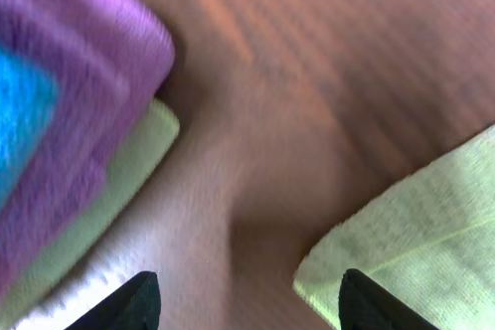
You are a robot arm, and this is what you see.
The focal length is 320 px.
To be aimed dead at the purple cloth at <57, 35>, I should move in my camera view up.
Measured against the claw, the purple cloth at <57, 35> lies left.
The forward distance from the fingertips along the tool axis to the purple cloth at <57, 35> is 1.2 in.
